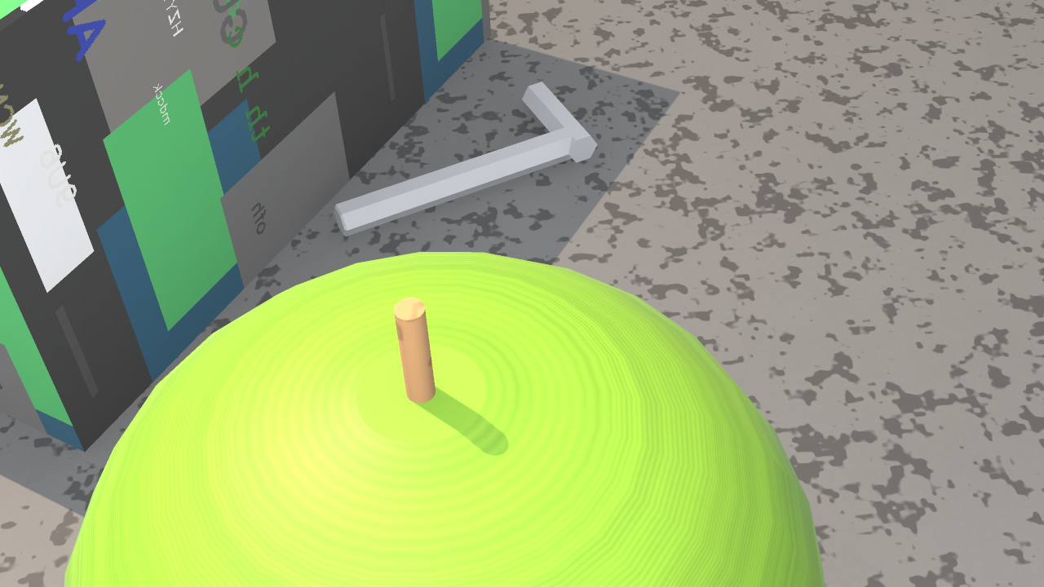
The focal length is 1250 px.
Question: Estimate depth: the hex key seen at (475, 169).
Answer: Roughly 23.3 cm.

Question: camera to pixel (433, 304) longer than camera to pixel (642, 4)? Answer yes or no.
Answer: no

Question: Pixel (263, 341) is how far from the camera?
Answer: 11.6 cm.

